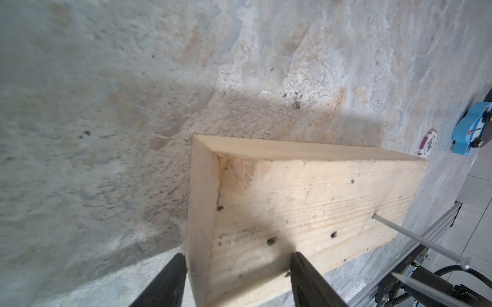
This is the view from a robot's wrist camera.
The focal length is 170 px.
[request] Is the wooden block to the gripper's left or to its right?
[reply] Right for the wooden block.
